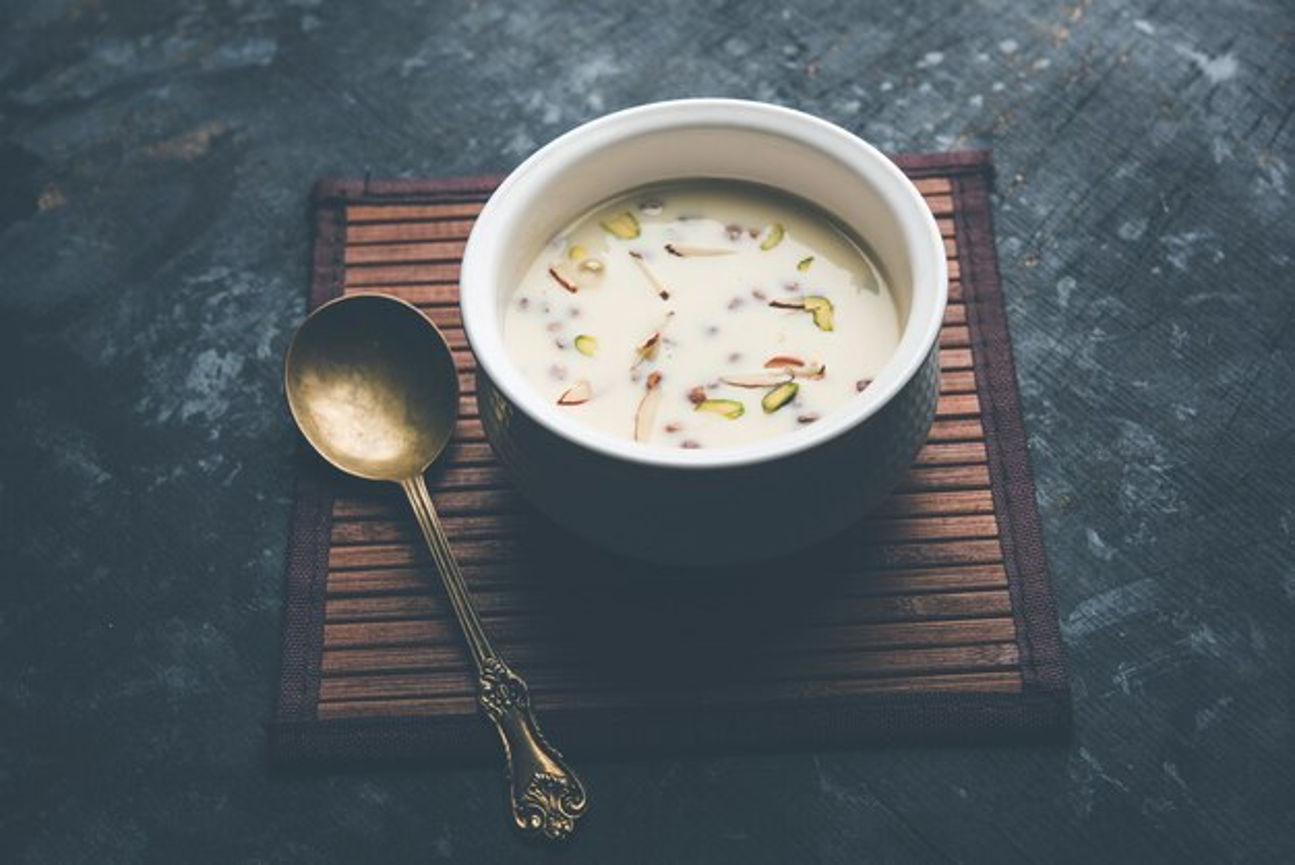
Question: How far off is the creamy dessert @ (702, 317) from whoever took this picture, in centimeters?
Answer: Its depth is about 51.9 centimeters.

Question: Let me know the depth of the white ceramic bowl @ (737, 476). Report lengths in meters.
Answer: I'd say 0.478 meters.

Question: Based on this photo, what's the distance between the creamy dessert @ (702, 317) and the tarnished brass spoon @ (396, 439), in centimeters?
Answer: 9.1 centimeters

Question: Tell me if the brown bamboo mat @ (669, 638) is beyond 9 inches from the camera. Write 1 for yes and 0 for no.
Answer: 1

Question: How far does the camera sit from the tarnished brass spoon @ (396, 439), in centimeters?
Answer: About 55.1 centimeters from the camera.

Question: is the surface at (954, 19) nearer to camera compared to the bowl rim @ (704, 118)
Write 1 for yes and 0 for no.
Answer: 0

